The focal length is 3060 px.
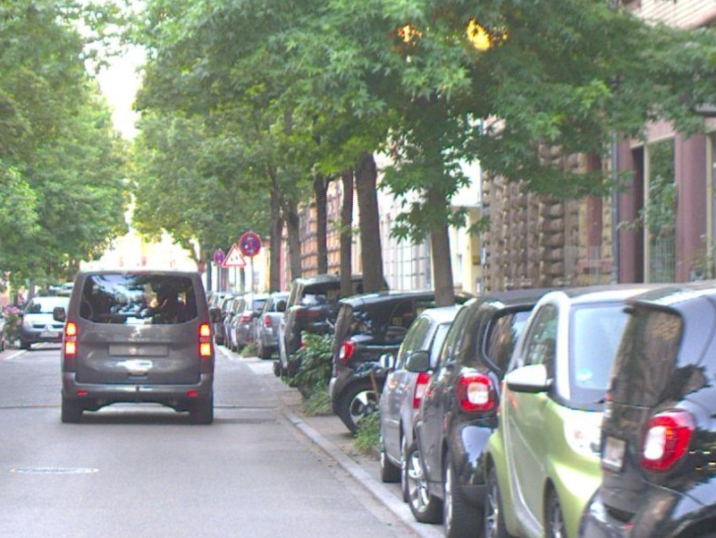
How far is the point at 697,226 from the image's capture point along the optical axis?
126ft

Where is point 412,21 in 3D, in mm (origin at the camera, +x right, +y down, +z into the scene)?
(472, -2144, 26854)

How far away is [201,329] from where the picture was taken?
36.4 m

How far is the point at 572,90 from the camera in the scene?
28.0m

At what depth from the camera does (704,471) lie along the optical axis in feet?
37.0

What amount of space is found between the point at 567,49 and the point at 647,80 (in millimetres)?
1548

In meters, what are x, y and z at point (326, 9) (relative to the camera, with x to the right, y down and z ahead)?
(-0.28, -2.31, 27.51)

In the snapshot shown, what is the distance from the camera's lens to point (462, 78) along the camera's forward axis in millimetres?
26620

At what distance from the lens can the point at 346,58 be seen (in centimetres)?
2674

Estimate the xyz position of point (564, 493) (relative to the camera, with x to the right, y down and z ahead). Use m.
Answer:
(1.07, 1.15, 15.90)

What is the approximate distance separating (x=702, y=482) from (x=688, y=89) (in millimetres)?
17637

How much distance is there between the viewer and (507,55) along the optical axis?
31.4 meters

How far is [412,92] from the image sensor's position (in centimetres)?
2838

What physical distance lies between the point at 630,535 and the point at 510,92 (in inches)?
679

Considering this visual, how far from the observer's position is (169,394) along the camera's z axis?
3618cm
